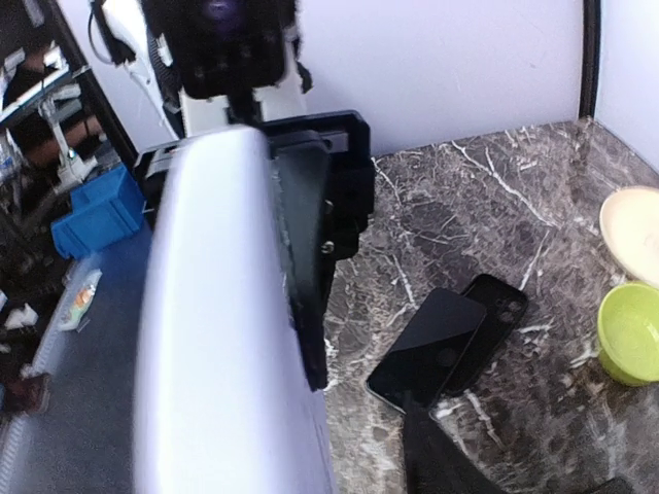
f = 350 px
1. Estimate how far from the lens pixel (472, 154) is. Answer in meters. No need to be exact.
Its depth is about 0.58 m.
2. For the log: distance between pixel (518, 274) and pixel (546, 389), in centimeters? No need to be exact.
My estimate is 15 cm.
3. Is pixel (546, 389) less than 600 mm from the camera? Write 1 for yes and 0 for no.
1
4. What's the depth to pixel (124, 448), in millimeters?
Roughly 351 mm.
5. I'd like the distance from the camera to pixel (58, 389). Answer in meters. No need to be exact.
Estimated at 0.45 m.
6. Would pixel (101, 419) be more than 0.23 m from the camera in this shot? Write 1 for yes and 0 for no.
1
